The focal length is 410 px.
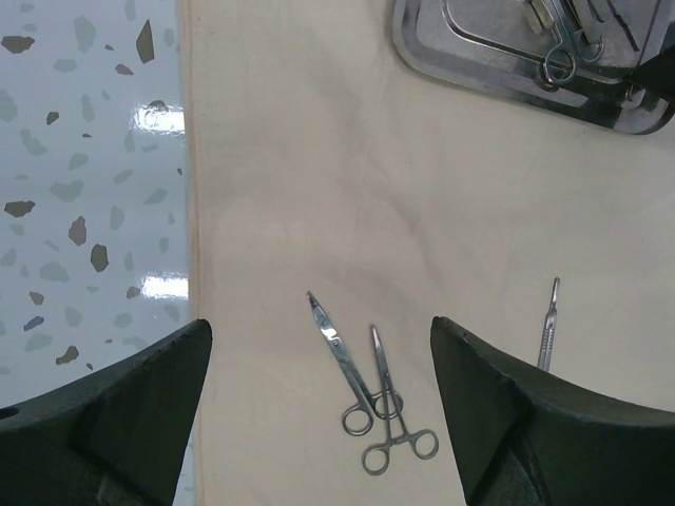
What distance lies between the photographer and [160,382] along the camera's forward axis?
10.5 cm

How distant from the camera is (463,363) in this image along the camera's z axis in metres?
0.11

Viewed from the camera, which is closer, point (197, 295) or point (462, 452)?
point (462, 452)

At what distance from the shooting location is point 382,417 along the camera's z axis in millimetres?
355

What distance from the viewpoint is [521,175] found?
0.33m

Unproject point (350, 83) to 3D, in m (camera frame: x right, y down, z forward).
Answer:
(0.005, -0.125, 0.297)

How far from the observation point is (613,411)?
6.6 centimetres

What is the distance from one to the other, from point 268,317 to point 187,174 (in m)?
0.12

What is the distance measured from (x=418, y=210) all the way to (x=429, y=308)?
3.24 inches

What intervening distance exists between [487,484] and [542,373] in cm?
2.9

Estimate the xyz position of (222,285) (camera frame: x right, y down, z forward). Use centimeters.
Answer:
(-9.3, 2.2, 31.3)

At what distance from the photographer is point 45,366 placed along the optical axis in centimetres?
30.7

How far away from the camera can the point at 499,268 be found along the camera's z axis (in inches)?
13.50

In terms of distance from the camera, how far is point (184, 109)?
0.935ft

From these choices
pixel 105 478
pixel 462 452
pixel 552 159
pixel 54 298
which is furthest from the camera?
pixel 552 159

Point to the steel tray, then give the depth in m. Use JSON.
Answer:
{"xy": [475, 76], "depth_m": 0.308}

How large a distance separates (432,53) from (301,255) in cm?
17.9

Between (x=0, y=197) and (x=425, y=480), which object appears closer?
(x=0, y=197)

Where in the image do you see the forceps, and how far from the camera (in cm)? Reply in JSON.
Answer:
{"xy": [386, 387], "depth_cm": 35.0}
